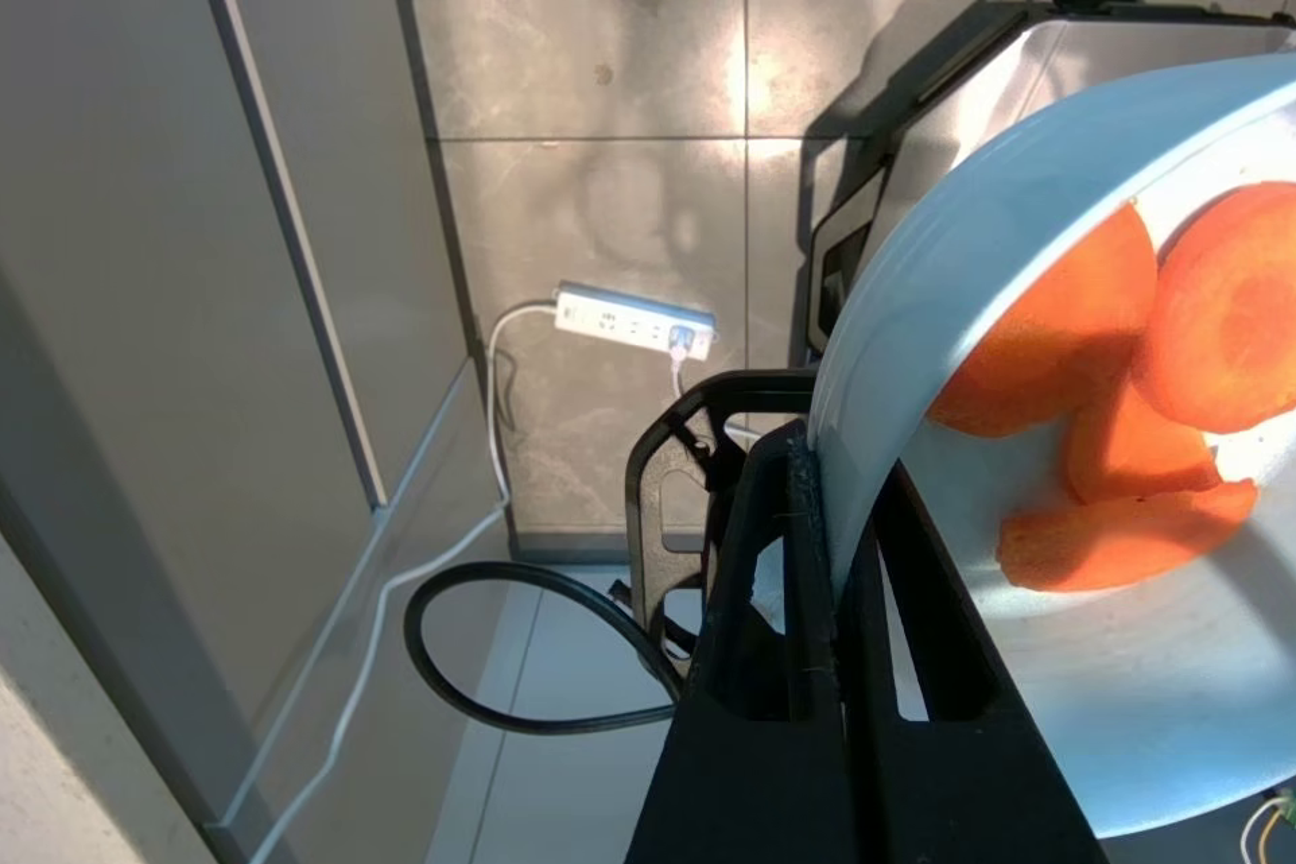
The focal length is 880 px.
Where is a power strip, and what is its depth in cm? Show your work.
Location: (620, 318)
Edge pixels: (557, 304), (713, 338)
Size in pixels = √((713 − 557)² + (338 − 304)²) = 160 px
Real size ≈ 20.9 cm
Depth = focal length × real size / size in pixels = 880 × 20.9 / 160 = 115.0 cm
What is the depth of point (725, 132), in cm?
103.7
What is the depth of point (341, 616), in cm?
74.0
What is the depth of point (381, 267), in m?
0.838
